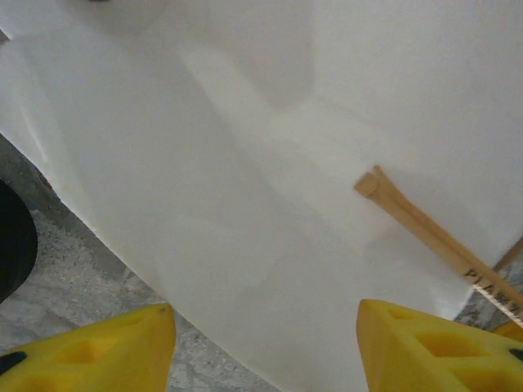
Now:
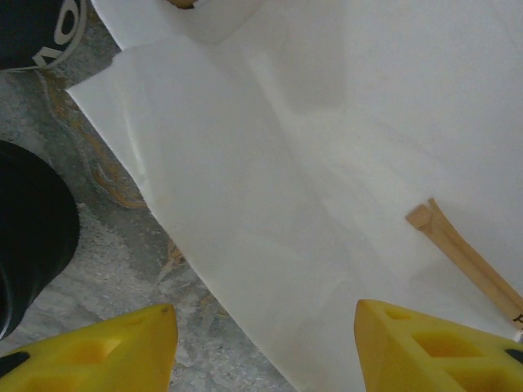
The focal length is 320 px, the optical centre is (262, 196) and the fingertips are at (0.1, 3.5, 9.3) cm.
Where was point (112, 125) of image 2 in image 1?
[8, 118]
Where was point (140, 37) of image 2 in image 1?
[32, 27]
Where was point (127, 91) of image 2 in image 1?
[18, 81]
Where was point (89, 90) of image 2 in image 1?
out of view
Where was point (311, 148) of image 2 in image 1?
[251, 128]
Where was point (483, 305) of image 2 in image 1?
[436, 264]
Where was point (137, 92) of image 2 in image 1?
[30, 81]
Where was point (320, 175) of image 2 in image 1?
[262, 153]
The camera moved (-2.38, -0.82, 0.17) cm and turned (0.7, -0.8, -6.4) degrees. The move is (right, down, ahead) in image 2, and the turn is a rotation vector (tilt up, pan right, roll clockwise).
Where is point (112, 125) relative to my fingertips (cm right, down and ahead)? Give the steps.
Same point in image 1: (8, 118)
Lens distortion: small
Without the rotation = (8, 118) rotated by (-0.7, 0.8, 6.4) degrees = (26, 96)
Shift in x = 26 - 112 = -86 px
Pixels from centre = 26 - 262 = -236 px
Depth = (focal length · move right - pixels from centre · move ahead) / shift = (320 · (-2.38) - (-236) · 0.17) / (-86) = (-761.6 - (-40.12)) / (-86) = -721.48 / (-86) = 8.4 cm
Right of the camera = (x - centre x) · depth / focal length = (112 - 262) · 8.4 / 320 = -3.9 cm
Down from the camera = (y - centre y) · depth / focal length = (125 - 196) · 8.4 / 320 = -1.9 cm
Offset = (right, down, depth) - fingertips = (-3.9, -1.9, 8.4) - (0.1, 3.5, 9.3) = (-4.0, -5.4, -0.9) cm
Is that point where the fingertips would close? no
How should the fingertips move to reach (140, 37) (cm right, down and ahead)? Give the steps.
Same point in image 1: (32, 27)
Lens distortion: small
Without the rotation = (32, 27) rotated by (-0.7, 0.8, 6.4) degrees = (60, 10)
Shift in x = 60 - 140 = -80 px
Pixels from centre = 60 - 262 = -202 px
Depth = (focal length · move right - pixels from centre · move ahead) / shift = (320 · (-2.38) - (-202) · 0.17) / (-80) = (-761.6 - (-34.34)) / (-80) = -727.26 / (-80) = 9.1 cm
Right of the camera = (x - centre x) · depth / focal length = (140 - 262) · 9.1 / 320 = -3.5 cm
Down from the camera = (y - centre y) · depth / focal length = (37 - 196) · 9.1 / 320 = -4.5 cm
Offset = (right, down, depth) - fingertips = (-3.5, -4.5, 9.1) - (0.1, 3.5, 9.3) = (-3.6, -8.0, -0.2) cm
Is that point where the fingertips would close? no
